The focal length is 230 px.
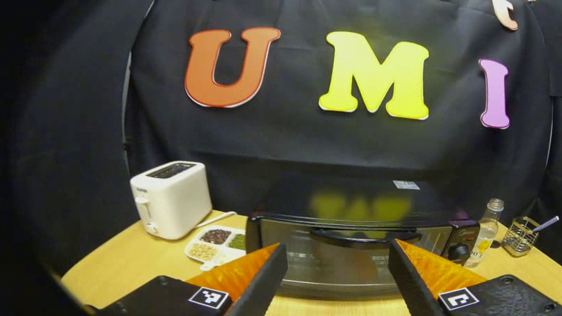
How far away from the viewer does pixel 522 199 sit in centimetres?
46.1

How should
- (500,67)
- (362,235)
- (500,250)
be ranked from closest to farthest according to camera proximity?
(362,235)
(500,250)
(500,67)

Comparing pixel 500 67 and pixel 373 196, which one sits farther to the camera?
pixel 500 67

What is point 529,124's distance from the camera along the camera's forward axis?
16.29 inches

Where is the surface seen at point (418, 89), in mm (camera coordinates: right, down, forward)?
(399, -238, 534)

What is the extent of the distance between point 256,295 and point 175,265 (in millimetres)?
399

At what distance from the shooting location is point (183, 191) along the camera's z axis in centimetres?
48.6

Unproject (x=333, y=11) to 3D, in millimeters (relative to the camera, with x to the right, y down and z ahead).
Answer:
(127, -531, 545)

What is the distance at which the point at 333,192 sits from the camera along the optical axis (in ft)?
1.17

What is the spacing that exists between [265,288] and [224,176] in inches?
23.28

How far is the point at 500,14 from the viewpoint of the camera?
347 mm

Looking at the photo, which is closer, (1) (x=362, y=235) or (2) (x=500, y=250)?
(1) (x=362, y=235)

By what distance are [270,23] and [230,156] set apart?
48.5cm

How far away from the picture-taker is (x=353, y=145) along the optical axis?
59.2 cm

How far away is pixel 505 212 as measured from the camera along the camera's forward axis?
485 mm

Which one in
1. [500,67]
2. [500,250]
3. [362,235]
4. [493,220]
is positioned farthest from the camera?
[500,67]

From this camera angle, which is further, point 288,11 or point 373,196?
point 288,11

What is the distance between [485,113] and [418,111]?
10.26 inches

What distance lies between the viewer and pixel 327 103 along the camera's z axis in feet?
1.96

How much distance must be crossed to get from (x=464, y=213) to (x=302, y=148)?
45.5 cm

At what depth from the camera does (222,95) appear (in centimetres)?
63.9

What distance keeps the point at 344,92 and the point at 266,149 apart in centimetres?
29.0

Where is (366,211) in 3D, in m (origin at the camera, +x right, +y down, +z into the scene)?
(0.114, 0.085, 0.277)
